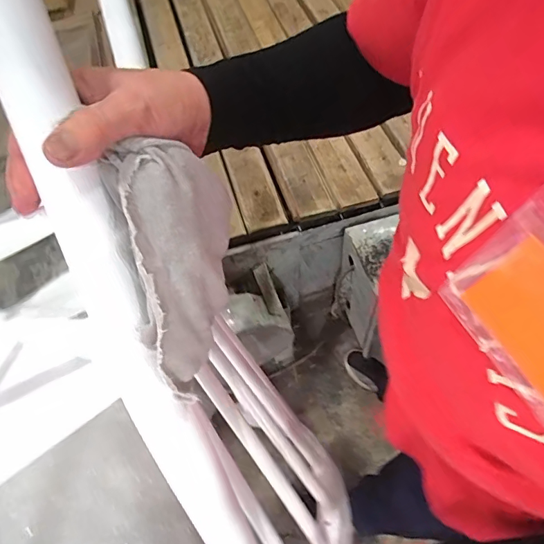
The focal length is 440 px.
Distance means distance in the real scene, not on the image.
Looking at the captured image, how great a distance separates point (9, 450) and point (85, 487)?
31.2 centimetres

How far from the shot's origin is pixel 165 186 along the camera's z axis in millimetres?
258

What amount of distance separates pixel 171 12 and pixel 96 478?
1.337 metres

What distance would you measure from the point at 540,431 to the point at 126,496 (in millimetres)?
547

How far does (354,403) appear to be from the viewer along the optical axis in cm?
131.2

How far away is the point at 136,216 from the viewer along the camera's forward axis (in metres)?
0.259

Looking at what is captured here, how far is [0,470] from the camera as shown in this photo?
0.315 meters

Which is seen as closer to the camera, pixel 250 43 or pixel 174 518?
pixel 174 518

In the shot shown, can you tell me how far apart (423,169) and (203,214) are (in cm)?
13.6

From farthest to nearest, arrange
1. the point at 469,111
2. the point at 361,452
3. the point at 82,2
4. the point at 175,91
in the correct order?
the point at 82,2 > the point at 361,452 > the point at 175,91 > the point at 469,111

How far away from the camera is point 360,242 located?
38.20 inches

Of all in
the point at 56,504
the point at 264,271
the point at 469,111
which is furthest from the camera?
the point at 264,271

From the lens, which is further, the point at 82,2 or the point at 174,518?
the point at 82,2

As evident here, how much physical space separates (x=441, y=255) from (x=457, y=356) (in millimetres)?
61

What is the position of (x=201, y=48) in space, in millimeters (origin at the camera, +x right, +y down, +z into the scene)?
(-208, -661, 1301)

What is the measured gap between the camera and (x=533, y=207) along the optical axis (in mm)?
171

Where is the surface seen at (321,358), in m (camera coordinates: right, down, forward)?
(0.157, 0.275, 1.392)

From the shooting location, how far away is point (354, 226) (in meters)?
0.992

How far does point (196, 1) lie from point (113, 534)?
147.2cm

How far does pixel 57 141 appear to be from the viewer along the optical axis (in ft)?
0.755

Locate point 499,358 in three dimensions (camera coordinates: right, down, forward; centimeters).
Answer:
(11.1, 4.2, 21.5)

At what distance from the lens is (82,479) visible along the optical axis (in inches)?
23.27

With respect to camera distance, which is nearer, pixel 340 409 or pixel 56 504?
pixel 56 504
